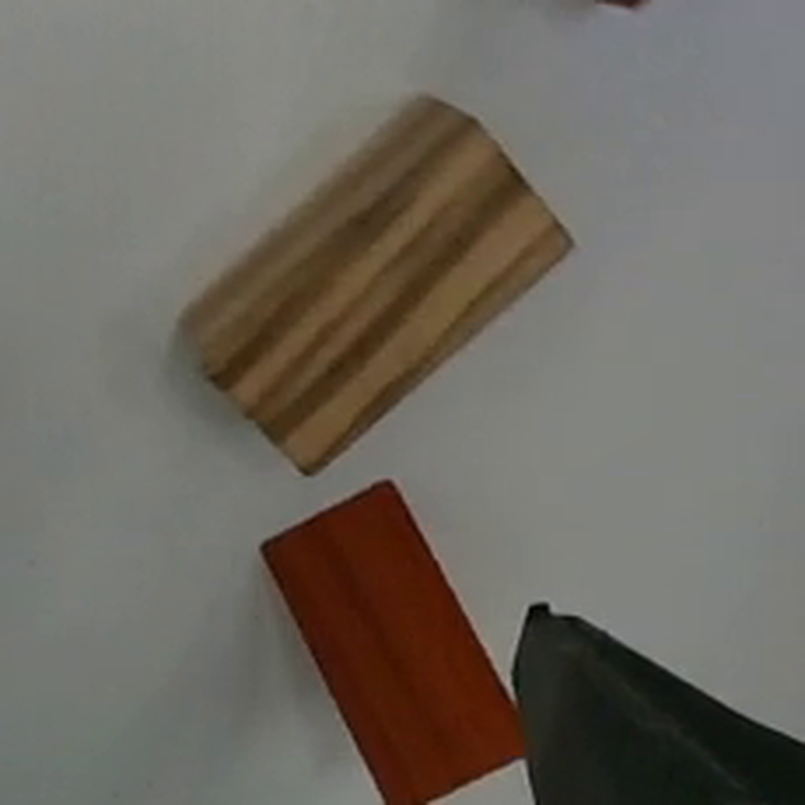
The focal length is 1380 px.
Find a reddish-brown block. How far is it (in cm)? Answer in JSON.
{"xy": [418, 687], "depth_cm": 25.7}
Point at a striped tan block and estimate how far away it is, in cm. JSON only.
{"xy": [418, 246], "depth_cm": 22.2}
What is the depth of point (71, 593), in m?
0.271
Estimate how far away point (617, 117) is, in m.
0.248
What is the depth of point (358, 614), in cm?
26.3
